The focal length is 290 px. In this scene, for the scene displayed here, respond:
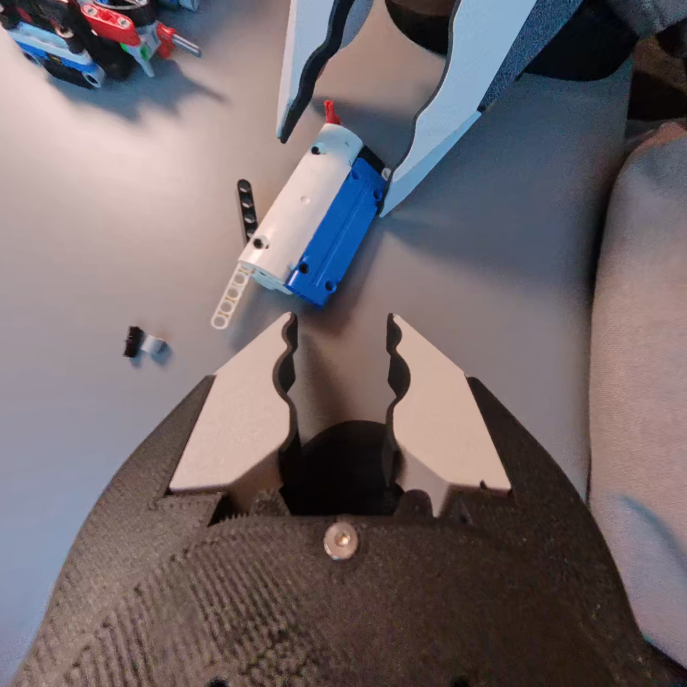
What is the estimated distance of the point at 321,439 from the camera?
149mm

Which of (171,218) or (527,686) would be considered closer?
(527,686)

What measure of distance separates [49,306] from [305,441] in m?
0.15

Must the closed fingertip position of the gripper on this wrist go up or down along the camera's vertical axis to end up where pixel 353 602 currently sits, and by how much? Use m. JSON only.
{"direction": "down", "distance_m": 0.053}

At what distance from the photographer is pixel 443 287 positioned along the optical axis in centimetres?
17.5

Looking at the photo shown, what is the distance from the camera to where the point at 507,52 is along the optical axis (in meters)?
0.11

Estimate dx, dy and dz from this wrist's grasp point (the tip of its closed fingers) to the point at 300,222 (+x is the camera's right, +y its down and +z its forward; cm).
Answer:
(-2.2, -4.7, -0.6)

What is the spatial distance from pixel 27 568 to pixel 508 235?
30.8 cm

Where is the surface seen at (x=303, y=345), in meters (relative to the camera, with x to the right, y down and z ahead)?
(-0.022, 0.001, 0.161)

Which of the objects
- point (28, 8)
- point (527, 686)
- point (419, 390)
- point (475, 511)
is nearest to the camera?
point (527, 686)

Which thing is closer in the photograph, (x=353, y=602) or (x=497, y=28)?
(x=353, y=602)

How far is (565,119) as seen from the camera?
20.4cm

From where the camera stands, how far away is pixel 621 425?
5.69 inches

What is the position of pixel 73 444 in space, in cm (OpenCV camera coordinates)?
(-13.1, 4.9, 14.0)

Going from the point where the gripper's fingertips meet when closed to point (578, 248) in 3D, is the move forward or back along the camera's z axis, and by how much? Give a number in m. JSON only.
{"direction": "forward", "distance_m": 0.037}

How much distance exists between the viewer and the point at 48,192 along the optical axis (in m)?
0.15

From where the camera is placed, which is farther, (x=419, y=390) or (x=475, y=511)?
(x=419, y=390)

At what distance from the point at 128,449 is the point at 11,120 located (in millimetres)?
190

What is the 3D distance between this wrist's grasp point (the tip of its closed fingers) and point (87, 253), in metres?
0.14

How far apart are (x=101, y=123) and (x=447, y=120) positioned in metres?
0.19

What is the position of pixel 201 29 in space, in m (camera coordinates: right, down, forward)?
(-0.088, -0.195, 0.179)

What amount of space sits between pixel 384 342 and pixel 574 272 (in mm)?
136

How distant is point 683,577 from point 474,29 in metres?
0.25

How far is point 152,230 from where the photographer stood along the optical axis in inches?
6.26

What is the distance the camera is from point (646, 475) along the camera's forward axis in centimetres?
13.5

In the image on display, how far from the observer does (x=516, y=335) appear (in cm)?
17.6

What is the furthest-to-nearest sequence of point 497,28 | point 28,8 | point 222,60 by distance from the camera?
point 222,60
point 28,8
point 497,28
